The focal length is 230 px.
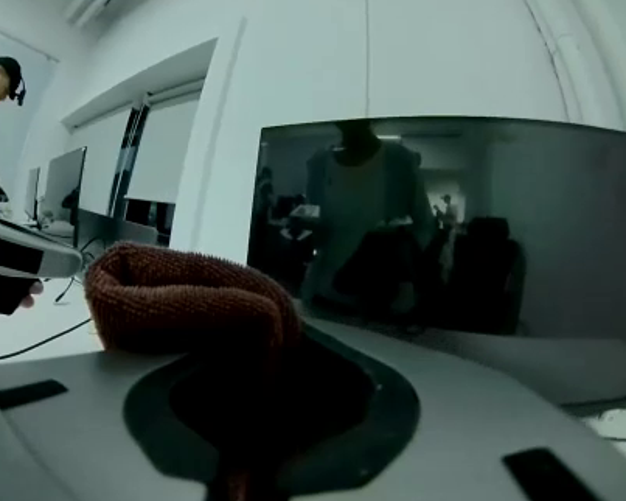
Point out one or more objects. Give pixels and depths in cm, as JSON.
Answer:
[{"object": "rust-red cloth", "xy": [187, 301], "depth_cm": 7.2}, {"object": "black curved monitor", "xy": [457, 227], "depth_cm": 24.3}]

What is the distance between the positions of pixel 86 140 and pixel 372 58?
2183mm

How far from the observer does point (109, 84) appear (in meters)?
0.919

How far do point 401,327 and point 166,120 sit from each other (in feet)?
4.433

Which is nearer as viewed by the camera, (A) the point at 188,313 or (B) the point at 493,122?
(A) the point at 188,313

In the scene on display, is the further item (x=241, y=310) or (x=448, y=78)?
(x=448, y=78)

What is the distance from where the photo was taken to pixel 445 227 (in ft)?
0.814

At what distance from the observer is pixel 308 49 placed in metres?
0.542

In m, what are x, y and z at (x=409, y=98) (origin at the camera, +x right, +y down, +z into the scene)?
(0.244, -0.351, 0.475)

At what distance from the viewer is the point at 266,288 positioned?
0.088 meters

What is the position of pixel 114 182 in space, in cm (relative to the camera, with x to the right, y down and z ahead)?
(-118.6, -35.6, 106.9)

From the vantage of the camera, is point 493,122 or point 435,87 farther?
point 435,87

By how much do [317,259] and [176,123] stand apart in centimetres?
113.6

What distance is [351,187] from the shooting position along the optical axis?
0.282 metres

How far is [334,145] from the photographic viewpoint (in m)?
0.284

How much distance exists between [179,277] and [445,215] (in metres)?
0.262

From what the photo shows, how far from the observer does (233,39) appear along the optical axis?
0.598 meters

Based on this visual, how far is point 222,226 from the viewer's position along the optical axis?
636mm
